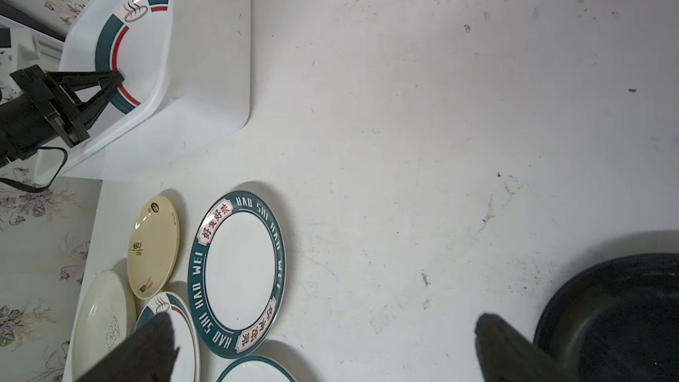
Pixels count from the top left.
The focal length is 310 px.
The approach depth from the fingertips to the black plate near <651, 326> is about 6 cm.
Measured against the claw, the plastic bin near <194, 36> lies left.
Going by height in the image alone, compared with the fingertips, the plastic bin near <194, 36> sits higher.
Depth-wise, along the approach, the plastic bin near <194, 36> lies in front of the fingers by 32 cm.
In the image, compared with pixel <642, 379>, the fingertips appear higher.
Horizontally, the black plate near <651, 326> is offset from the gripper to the right.
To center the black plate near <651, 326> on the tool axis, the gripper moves 20 cm to the right and 8 cm down.
